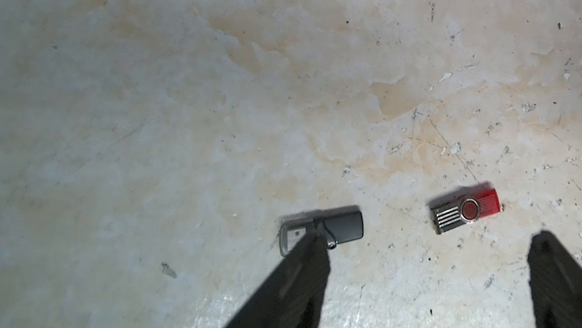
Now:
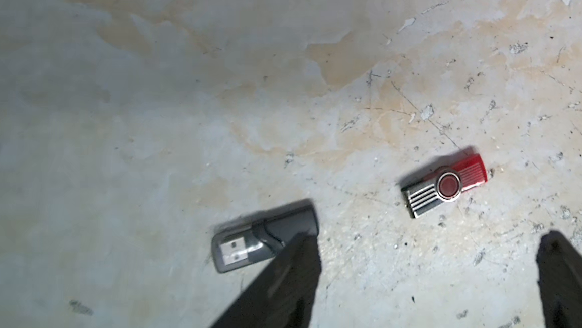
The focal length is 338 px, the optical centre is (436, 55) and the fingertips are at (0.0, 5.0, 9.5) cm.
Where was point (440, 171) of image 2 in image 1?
[463, 197]
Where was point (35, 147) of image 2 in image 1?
[166, 130]
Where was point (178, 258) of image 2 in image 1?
[249, 239]
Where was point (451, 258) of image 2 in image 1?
[465, 279]
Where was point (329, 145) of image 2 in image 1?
[378, 163]
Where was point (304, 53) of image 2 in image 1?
[368, 88]
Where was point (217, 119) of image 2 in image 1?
[298, 130]
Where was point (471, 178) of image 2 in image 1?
[487, 207]
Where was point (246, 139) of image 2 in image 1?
[317, 149]
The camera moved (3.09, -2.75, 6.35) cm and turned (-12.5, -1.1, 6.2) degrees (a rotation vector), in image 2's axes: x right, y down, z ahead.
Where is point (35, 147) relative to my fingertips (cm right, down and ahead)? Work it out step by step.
Same point in image 1: (166, 130)
Lens distortion: small
With the camera's turn undone = (166, 130) rotated by (12.5, 1.1, -6.2) degrees = (190, 82)
Shift in x = 190 − 35 = 155 px
Pixels from centre = 190 − 436 = -246 px
Depth = (focal length × move right − pixels from centre × move ahead) ÷ shift = (338 × 3.09 − (-246) × 6.35) ÷ 155 = (1044.42 − (-1562.1)) ÷ 155 = 2606.52 ÷ 155 = 16.8 cm
Right of the camera ≈ -20.0 cm
Down from the camera ≈ 4.3 cm
Offset = (right, down, depth) − fingertips = (-20.0, 4.3, 16.8) − (0.0, 5.0, 9.5) = (-20.0, -0.7, 7.3) cm
Would the fingertips close on that exact spot? no
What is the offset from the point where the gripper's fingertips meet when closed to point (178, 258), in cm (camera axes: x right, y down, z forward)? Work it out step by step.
Same point in image 1: (249, 239)
Lens distortion: small
With the camera's turn undone = (249, 239) rotated by (12.5, 1.1, -6.2) degrees = (289, 167)
Shift in x = 289 − 178 = 111 px
Pixels from centre = 289 − 436 = -147 px
Depth = (focal length × move right − pixels from centre × move ahead) ÷ shift = (338 × 3.09 − (-147) × 6.35) ÷ 111 = (1044.42 − (-933.45)) ÷ 111 = 1977.87 ÷ 111 = 17.8 cm
Right of the camera ≈ -13.6 cm
Down from the camera ≈ 10.1 cm
Offset = (right, down, depth) − fingertips = (-13.6, 10.1, 17.8) − (0.0, 5.0, 9.5) = (-13.6, 5.1, 8.3) cm
Would the fingertips close on that exact spot? no
